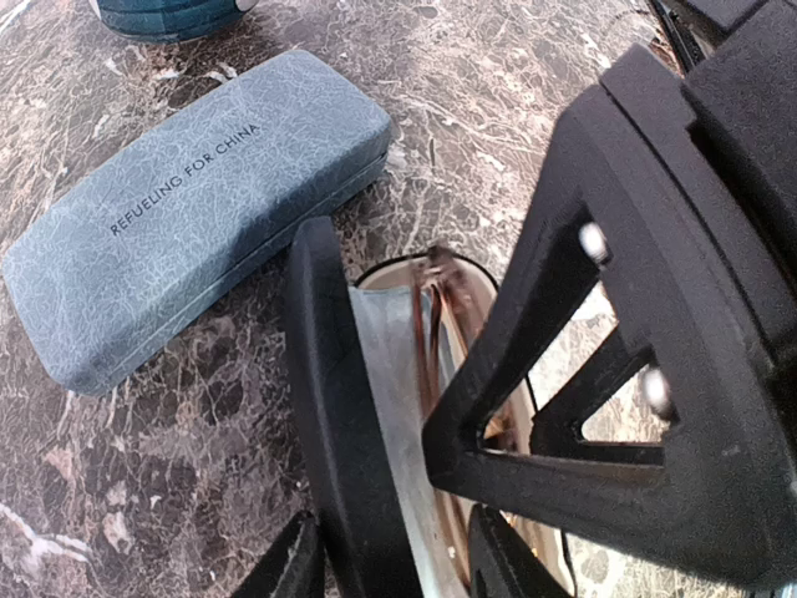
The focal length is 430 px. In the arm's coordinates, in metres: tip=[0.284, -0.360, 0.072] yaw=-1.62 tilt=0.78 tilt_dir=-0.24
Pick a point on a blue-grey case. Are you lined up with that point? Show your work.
Blue-grey case: at (203, 198)
Going straight down, the gripper lands at: (398, 527)
Gap right in the picture ≈ -0.062 m
Gap up in the picture ≈ 0.099 m
Picture right, in the arm's axes = (cos(yaw), sin(yaw)) = (cos(-1.62), sin(-1.62)) = (-0.049, -0.999)
Picture up, in the arm's axes = (-sin(yaw), cos(yaw)) = (0.999, -0.049)
Move = gap right × picture right + gap up × picture up = -0.062 × (-0.049, -0.999) + 0.099 × (0.999, -0.049) = (0.102, 0.057) m
Target = tip + move = (0.284, -0.360) + (0.102, 0.057) = (0.386, -0.303) m
Length of the move = √(0.102² + 0.057²) = 0.117 m
Lined up (within 0.02 m)? 0.117 ≥ 0.02, so no
